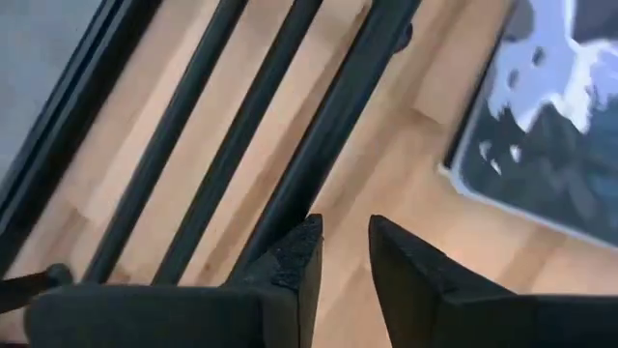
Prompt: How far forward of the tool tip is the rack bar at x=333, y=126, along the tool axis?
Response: 0.7 cm more.

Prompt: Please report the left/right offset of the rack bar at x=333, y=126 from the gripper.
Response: For the rack bar at x=333, y=126: 0.3 cm left.

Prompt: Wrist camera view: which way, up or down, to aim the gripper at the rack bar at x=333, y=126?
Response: Should be up.

